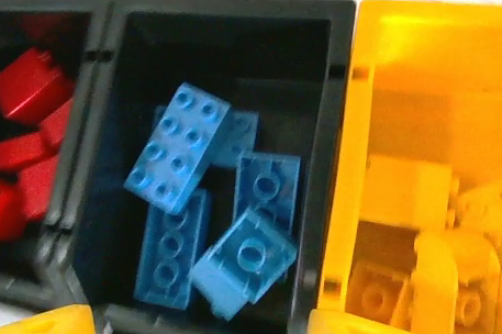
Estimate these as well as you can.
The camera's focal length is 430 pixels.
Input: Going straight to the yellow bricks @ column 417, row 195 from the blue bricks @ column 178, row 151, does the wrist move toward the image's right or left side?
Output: right
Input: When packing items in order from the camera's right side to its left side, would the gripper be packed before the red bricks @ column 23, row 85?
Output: yes
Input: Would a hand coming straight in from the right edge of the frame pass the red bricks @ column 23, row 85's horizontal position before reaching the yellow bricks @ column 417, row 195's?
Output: no
